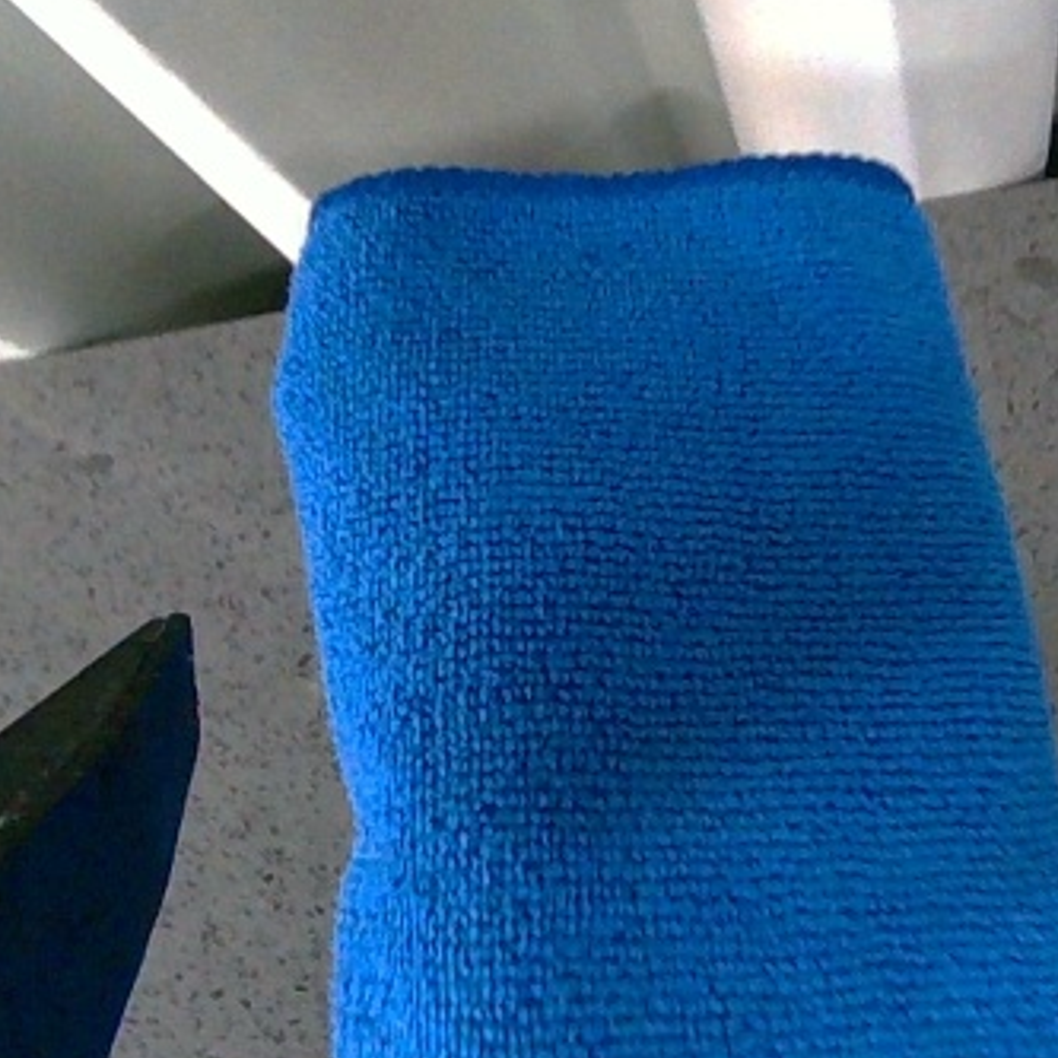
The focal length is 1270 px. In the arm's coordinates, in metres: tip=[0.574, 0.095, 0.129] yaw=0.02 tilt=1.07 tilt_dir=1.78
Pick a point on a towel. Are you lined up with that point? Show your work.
Towel: pixel (713, 865)
Spot straight below the gripper: (806, 832)
Offset right in the picture ≈ -0.011 m
Offset up in the picture ≈ -0.004 m
Picture right, in the arm's axes = (cos(yaw), sin(yaw)) = (cos(0.02), sin(0.02)) = (1.000, 0.020)
Picture up, in the arm's axes = (-sin(yaw), cos(yaw)) = (-0.020, 1.000)
Move = offset right × picture right + offset up × picture up = -0.011 × (1.000, 0.020) + (-0.004) × (-0.020, 1.000) = (-0.011, -0.004) m
Target = tip + move = (0.574, 0.095) + (-0.011, -0.004) = (0.563, 0.091) m
Distance to move = √((-0.011)² + (-0.004)²) = 0.012 m
Lined up (within 0.02 m)? 0.012 < 0.02, so yes
